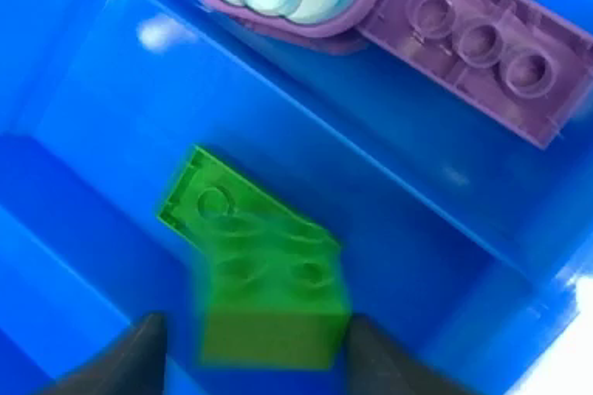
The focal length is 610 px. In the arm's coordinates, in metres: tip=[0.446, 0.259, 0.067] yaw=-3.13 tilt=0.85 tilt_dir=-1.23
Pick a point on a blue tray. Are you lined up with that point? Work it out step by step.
Blue tray: at (39, 75)
Where the gripper would land, going straight down: (253, 325)
Offset right in the picture ~ -0.111 m
Offset up in the picture ~ 0.079 m
Picture right, in the arm's axes = (cos(yaw), sin(yaw)) = (cos(-3.13), sin(-3.13)) = (-1.000, -0.012)
Picture up, in the arm's axes = (-sin(yaw), cos(yaw)) = (0.012, -1.000)
Move = offset right * picture right + offset up * picture up = -0.111 * (-1.000, -0.012) + 0.079 * (0.012, -1.000) = (0.112, -0.078) m
New position = tip + move = (0.446, 0.259) + (0.112, -0.078) = (0.558, 0.181) m
Distance to move = sqrt(0.112**2 + (-0.078)**2) = 0.136 m
Lined up (within 0.02 m)? 0.136 >= 0.02, so no
